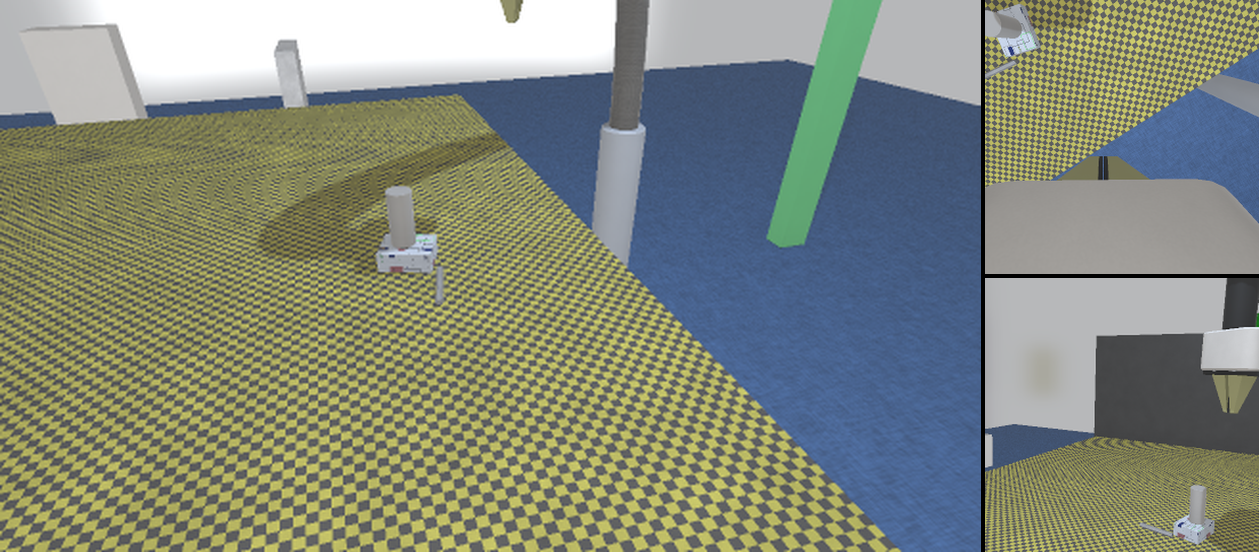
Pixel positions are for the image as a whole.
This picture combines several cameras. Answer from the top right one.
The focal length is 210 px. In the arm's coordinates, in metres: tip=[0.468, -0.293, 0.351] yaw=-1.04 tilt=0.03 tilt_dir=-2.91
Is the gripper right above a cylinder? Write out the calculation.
Cylinder: pixel (998, 24)
Going straight down, the gripper lands at: (1103, 84)
Offset right in the image ~ -0.130 m
Offset up in the image ~ 0.094 m
Image right, in the arm's axes = (cos(yaw), sin(yaw)) = (cos(-1.04), sin(-1.04)) = (0.506, -0.862)
Image up, in the arm's axes = (-sin(yaw), cos(yaw)) = (0.862, 0.506)
Move = offset right * image right + offset up * image up = -0.130 * (0.506, -0.862) + 0.094 * (0.862, 0.506) = (0.015, 0.160) m
New position = tip + move = (0.468, -0.293) + (0.015, 0.160) = (0.483, -0.133) m
Distance to move = sqrt(0.015**2 + 0.160**2) = 0.161 m
Lined up (within 0.02 m)? 0.161 >= 0.02, so no
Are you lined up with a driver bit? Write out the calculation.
Driver bit: pixel (997, 70)
Going straight down, the gripper lands at: (1103, 84)
Offset right in the image ~ -0.185 m
Offset up in the image ~ 0.028 m
Image right, in the arm's axes = (cos(yaw), sin(yaw)) = (cos(-1.04), sin(-1.04)) = (0.506, -0.862)
Image up, in the arm's axes = (-sin(yaw), cos(yaw)) = (0.862, 0.506)
Move = offset right * image right + offset up * image up = -0.185 * (0.506, -0.862) + 0.028 * (0.862, 0.506) = (-0.069, 0.174) m
New position = tip + move = (0.468, -0.293) + (-0.069, 0.174) = (0.399, -0.119) m
Distance to move = sqrt((-0.069)**2 + 0.174**2) = 0.187 m
Lined up (within 0.02 m)? 0.187 >= 0.02, so no
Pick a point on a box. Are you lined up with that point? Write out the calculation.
Box: pixel (1026, 35)
Going straight down, the gripper lands at: (1103, 84)
Offset right in the image ~ -0.122 m
Offset up in the image ~ 0.083 m
Image right, in the arm's axes = (cos(yaw), sin(yaw)) = (cos(-1.04), sin(-1.04)) = (0.506, -0.862)
Image up, in the arm's axes = (-sin(yaw), cos(yaw)) = (0.862, 0.506)
Move = offset right * image right + offset up * image up = -0.122 * (0.506, -0.862) + 0.083 * (0.862, 0.506) = (0.010, 0.147) m
New position = tip + move = (0.468, -0.293) + (0.010, 0.147) = (0.478, -0.146) m
Distance to move = sqrt(0.010**2 + 0.147**2) = 0.147 m
Lined up (within 0.02 m)? 0.147 >= 0.02, so no
